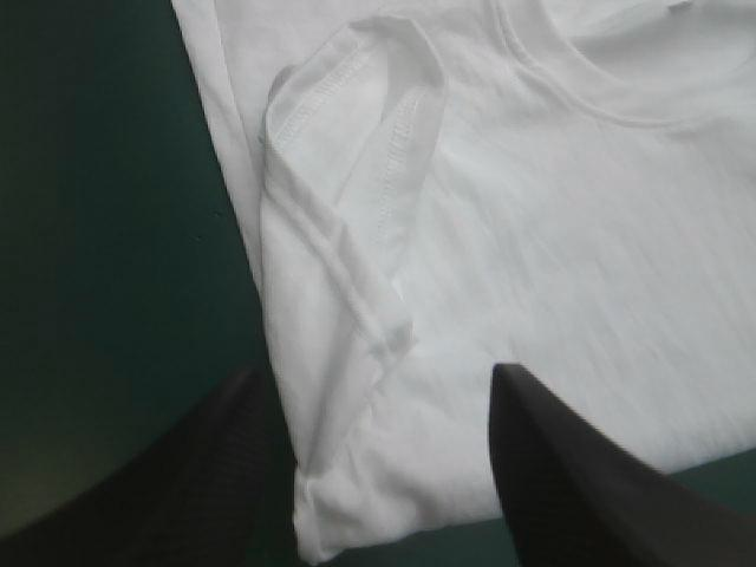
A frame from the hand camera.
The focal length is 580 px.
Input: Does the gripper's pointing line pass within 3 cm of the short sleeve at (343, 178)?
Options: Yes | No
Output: Yes
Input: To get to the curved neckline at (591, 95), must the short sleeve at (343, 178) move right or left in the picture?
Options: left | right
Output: right
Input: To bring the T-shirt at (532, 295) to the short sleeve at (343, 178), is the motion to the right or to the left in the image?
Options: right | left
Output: left
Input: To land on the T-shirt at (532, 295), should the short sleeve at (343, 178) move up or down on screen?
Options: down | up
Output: down
